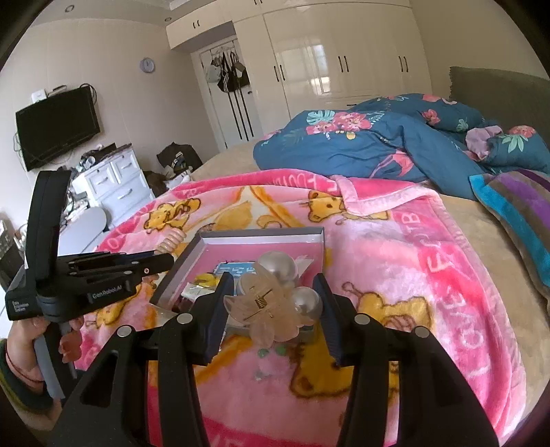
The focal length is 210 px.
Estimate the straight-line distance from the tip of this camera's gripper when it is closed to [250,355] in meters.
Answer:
0.198

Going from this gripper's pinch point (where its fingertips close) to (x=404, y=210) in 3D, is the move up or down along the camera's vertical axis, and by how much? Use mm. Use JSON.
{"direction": "up", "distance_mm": 73}

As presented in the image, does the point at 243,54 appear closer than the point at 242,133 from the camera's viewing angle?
Yes

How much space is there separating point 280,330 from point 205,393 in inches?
8.98

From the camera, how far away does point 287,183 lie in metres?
0.624

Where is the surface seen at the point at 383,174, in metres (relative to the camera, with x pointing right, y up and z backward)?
(0.345, 0.160, -0.583)

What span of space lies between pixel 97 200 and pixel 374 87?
9.913 feet

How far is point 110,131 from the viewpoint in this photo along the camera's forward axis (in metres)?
1.401

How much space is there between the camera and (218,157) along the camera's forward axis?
142.7 cm

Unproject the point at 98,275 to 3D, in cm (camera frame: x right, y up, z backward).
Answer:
(-13.0, -3.7, -11.4)

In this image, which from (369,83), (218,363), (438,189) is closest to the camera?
(218,363)

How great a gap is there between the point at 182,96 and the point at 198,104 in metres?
0.406

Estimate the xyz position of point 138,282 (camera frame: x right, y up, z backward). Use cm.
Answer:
(-11.2, -4.7, -14.5)

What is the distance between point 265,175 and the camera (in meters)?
0.682

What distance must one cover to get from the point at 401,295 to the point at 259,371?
0.784 feet

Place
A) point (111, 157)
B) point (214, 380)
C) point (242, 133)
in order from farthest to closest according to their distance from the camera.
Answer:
point (242, 133) > point (111, 157) > point (214, 380)

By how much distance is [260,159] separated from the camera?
86.5 centimetres

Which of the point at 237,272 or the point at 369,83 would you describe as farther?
the point at 369,83

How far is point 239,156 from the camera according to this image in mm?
1289

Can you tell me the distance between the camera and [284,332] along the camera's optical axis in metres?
0.101

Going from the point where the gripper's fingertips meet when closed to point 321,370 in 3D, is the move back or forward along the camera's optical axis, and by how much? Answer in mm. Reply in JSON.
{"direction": "forward", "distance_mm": 90}

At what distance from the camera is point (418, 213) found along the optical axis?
416mm

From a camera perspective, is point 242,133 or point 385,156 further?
point 242,133

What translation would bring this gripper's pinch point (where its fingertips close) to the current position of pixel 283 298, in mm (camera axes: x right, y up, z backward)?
(4, 1, 31)

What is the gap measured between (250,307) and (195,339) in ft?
0.128

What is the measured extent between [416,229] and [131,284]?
0.488 m

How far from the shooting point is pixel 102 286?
10.5 centimetres
